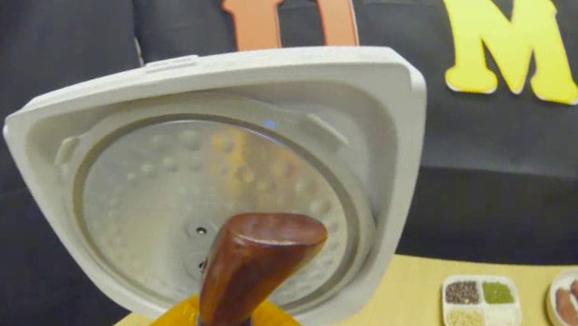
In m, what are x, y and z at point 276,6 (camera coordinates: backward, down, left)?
(-0.585, -0.397, 0.006)

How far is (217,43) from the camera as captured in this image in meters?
0.636

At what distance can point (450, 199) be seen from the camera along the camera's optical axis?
580 mm

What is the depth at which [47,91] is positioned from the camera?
0.557 meters

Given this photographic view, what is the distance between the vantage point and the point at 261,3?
586 millimetres

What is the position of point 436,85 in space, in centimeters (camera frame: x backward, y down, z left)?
(-55.1, -18.2, -31.9)

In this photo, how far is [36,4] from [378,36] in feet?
2.901

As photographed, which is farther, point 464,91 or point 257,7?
point 257,7

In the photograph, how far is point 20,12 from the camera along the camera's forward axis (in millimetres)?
473

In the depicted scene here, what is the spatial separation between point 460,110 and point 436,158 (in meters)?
0.126

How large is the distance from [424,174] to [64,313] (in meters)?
1.192

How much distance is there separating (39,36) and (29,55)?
0.219ft

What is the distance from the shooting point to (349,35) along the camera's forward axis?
22.74 inches

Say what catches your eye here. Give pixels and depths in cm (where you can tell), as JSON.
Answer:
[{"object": "wooden spoon", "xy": [250, 266], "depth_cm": 7.4}, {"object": "small plate", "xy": [574, 300]}, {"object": "cooker lid", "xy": [218, 172]}]

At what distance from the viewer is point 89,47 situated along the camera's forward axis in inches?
21.52

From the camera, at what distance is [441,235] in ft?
1.963
